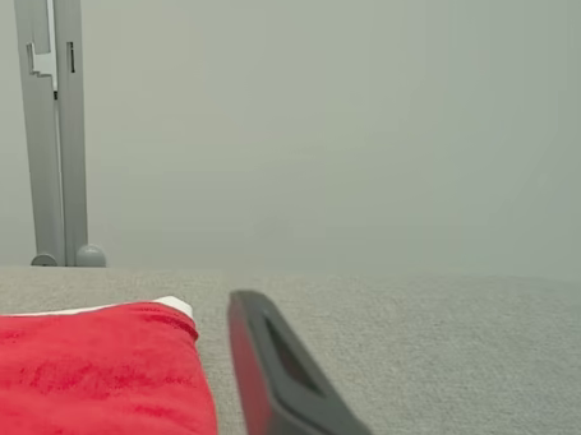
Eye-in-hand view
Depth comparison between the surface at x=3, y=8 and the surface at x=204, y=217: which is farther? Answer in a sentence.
From the camera's viewpoint, the farther of the surface at x=3, y=8 and the surface at x=204, y=217 is the surface at x=204, y=217.
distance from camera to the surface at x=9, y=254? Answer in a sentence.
Relative to the camera, the surface at x=9, y=254 sits at a depth of 30.7 inches.
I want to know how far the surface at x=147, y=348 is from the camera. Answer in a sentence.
The photo places the surface at x=147, y=348 at a depth of 12.1 inches.
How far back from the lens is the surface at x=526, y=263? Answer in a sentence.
The range from the camera to the surface at x=526, y=263 is 35.9 inches.
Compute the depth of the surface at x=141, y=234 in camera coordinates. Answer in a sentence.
Relative to the camera, the surface at x=141, y=234 sits at a depth of 32.1 inches.
